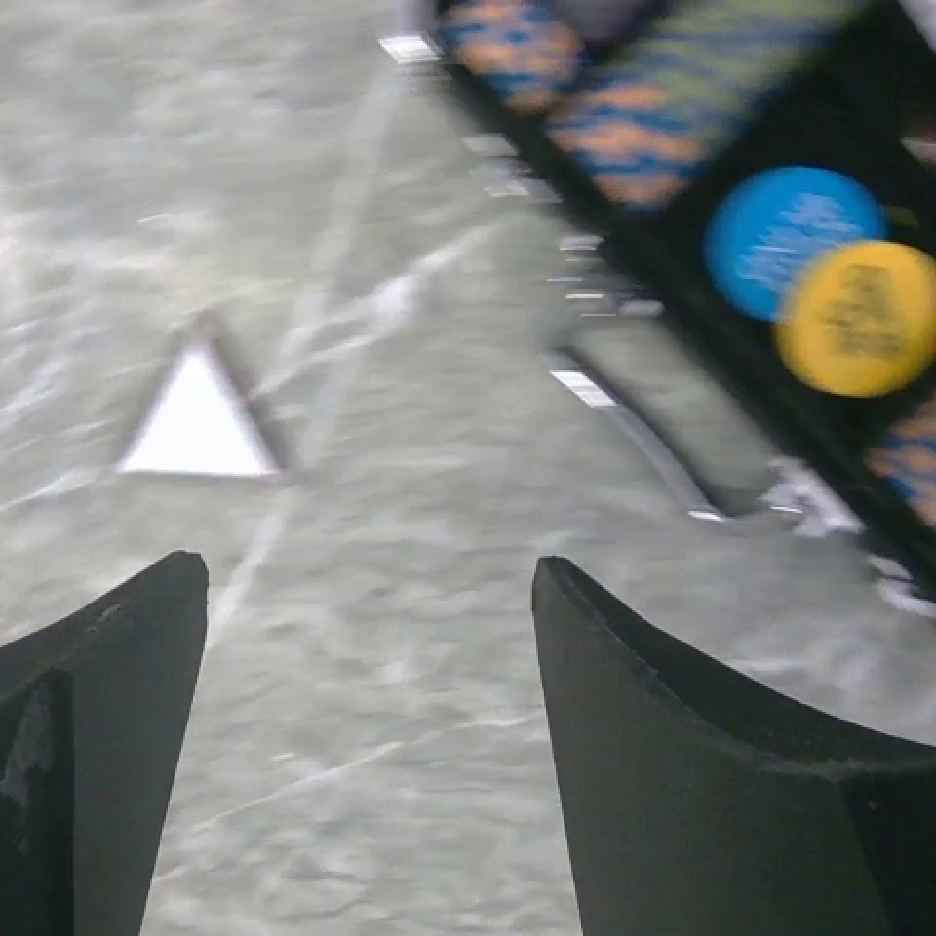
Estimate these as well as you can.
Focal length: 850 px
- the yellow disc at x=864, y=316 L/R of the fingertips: right
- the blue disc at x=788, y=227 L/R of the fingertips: right
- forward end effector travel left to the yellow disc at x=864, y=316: 12.9 cm
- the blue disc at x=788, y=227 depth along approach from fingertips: 15.1 cm
